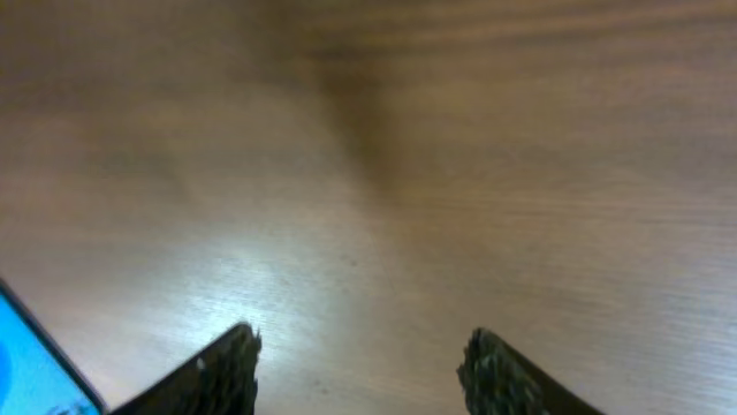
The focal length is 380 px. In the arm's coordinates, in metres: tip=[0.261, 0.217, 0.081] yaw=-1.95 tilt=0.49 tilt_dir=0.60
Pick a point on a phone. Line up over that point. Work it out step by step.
Phone: at (44, 386)
Where the gripper would land: (444, 251)
Offset right in the picture ≈ -0.128 m
Offset up in the picture ≈ -0.041 m
Picture right, in the arm's axes = (cos(yaw), sin(yaw)) = (cos(-1.95), sin(-1.95)) = (-0.370, -0.929)
Picture up, in the arm's axes = (-sin(yaw), cos(yaw)) = (0.929, -0.370)
Move = offset right × picture right + offset up × picture up = -0.128 × (-0.370, -0.929) + (-0.041) × (0.929, -0.370) = (0.009, 0.134) m
New position = tip + move = (0.261, 0.217) + (0.009, 0.134) = (0.270, 0.351) m
Distance to move = √(0.009² + 0.134²) = 0.134 m
Lined up before moving (within 0.02 m)? 0.134 ≥ 0.02, so no
